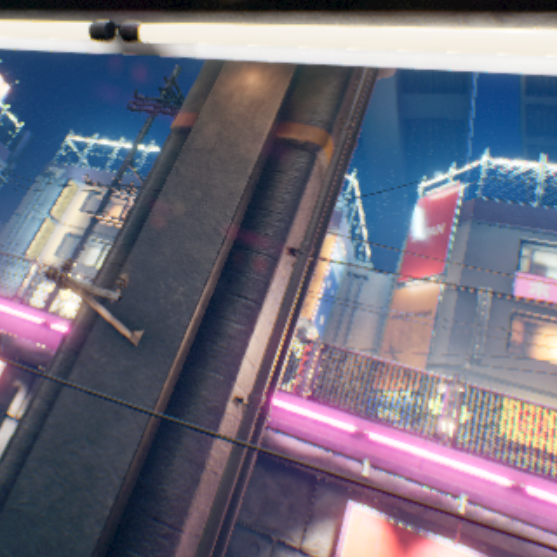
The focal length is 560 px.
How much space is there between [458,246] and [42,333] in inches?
653

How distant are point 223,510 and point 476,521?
163 inches

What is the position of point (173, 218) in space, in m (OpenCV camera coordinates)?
(-1.81, -1.06, 9.28)

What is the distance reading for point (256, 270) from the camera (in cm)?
901

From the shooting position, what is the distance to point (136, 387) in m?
8.12

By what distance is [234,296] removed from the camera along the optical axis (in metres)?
8.87

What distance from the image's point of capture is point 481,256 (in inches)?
889

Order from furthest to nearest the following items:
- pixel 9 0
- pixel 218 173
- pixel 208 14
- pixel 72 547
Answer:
pixel 218 173 → pixel 72 547 → pixel 9 0 → pixel 208 14

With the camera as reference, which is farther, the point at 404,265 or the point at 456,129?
the point at 456,129

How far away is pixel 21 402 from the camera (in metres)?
11.4

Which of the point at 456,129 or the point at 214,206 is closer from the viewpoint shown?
the point at 214,206

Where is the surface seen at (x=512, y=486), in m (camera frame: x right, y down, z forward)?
(3.38, 2.94, 9.44)

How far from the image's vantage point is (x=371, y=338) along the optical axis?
1126 inches

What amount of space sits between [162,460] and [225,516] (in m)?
1.25

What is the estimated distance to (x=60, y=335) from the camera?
1233 centimetres

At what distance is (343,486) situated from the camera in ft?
31.8

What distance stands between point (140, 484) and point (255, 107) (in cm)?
646

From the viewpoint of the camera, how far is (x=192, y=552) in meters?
8.30

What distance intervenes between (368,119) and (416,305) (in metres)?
19.2

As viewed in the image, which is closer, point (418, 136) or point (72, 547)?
point (72, 547)

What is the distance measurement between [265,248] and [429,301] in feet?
49.1

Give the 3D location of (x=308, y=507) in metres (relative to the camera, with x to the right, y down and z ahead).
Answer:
(0.39, 3.47, 9.65)

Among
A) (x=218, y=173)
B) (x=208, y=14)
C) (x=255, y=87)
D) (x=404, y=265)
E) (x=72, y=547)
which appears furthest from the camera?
(x=404, y=265)
